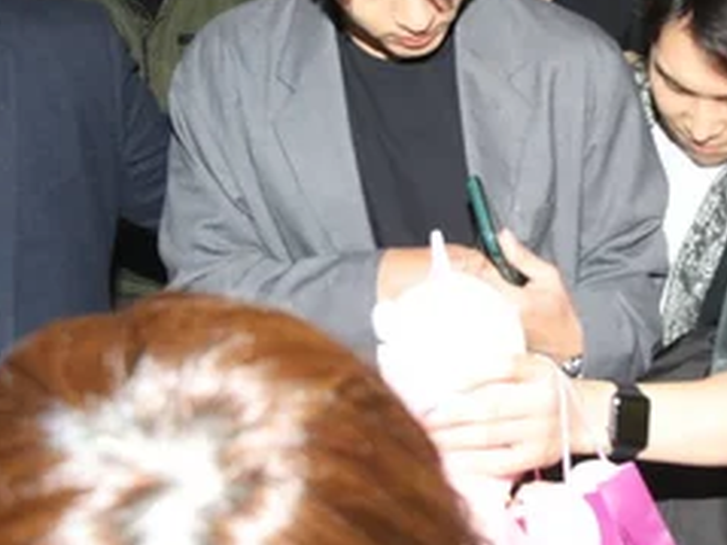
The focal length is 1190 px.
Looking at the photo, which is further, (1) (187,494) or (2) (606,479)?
(2) (606,479)

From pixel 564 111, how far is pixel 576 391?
0.45 metres

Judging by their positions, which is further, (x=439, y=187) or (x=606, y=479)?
(x=439, y=187)

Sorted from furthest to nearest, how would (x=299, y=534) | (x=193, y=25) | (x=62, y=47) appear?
(x=193, y=25) > (x=62, y=47) > (x=299, y=534)

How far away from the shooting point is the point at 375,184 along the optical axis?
5.66 feet

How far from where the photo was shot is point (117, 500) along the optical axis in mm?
689

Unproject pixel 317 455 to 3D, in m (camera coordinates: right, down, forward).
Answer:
(-0.03, 0.11, 0.71)

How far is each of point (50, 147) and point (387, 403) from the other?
4.23 ft

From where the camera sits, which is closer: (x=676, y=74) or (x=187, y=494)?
(x=187, y=494)

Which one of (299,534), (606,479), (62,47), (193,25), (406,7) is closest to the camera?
(299,534)

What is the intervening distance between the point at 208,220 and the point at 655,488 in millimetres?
755

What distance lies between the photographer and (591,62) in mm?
1718

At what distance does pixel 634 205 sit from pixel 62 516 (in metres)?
1.18

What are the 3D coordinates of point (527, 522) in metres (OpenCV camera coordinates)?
(0.18, 0.28, 1.34)

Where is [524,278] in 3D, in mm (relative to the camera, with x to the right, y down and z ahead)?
(207, 8, 1510)

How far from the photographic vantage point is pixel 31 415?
0.74 metres

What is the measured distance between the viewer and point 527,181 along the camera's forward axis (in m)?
1.69

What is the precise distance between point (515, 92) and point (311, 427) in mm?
1059

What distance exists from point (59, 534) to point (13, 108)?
1.33 metres

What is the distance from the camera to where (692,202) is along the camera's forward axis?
1823mm

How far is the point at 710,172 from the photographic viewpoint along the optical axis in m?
1.83

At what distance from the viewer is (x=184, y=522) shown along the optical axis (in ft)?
2.25

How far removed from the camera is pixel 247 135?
5.59 feet
